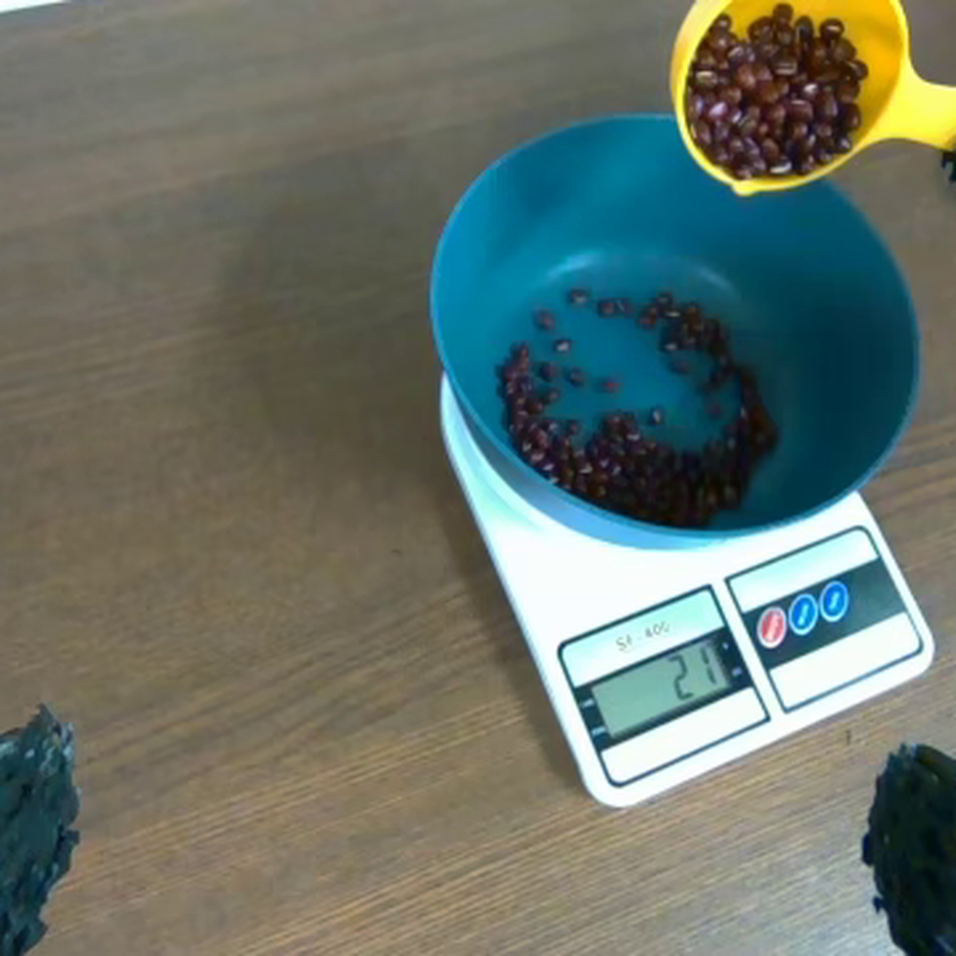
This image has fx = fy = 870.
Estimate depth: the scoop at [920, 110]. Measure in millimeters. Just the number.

253

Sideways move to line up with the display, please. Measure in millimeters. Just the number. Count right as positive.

72

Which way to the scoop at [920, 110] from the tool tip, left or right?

right

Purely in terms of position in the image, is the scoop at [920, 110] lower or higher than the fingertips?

higher

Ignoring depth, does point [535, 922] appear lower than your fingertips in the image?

yes

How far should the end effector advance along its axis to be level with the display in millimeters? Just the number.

190

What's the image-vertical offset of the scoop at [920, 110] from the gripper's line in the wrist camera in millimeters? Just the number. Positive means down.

-59

